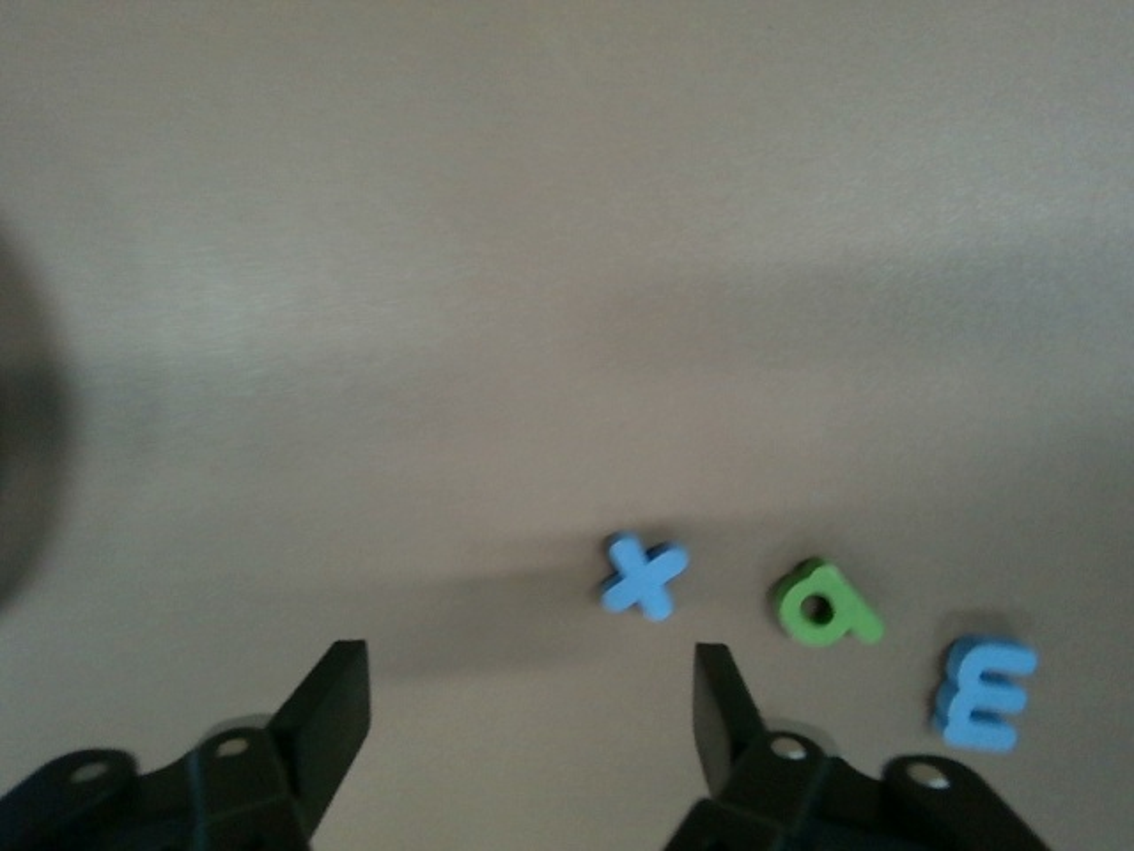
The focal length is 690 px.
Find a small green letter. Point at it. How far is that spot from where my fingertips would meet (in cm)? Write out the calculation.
Where the fingertips would meet: pixel (529, 693), depth ≈ 16.4 cm
Small green letter: pixel (840, 612), depth ≈ 21.7 cm
Forward = object depth − fingertip depth = 21.7 − 16.4 = 5.3 cm
Right of the fingertips ≈ 9.6 cm
Down from the fingertips ≈ -0.5 cm
Distance = √(forward² + right² + down²) = √(5.3² + 9.6² + (-0.5)²) = 11.0 cm
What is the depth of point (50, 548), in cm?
22.9
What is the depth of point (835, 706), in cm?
23.2
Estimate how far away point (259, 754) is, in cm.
10.8
